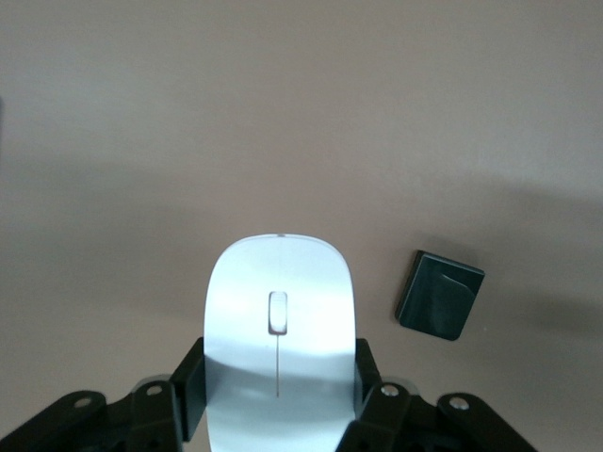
> Pick the nearer of point (58, 220) and the white mouse @ (280, 320).
white mouse @ (280, 320)
> Looking at this photo, what's the depth of point (170, 401)? I need it in millimetres.
108
> How far is point (58, 220) to point (322, 32)? I need it in millimetres.
333
> distance point (448, 164) and the white mouse @ (280, 320)
I need it in millimetres.
308
> depth from camera for point (448, 164)
I need it in millimetres.
379
> distance point (398, 199) and point (433, 105)
I need it in millimetres.
101
> distance camera point (322, 32)
I need it in millimetres.
357
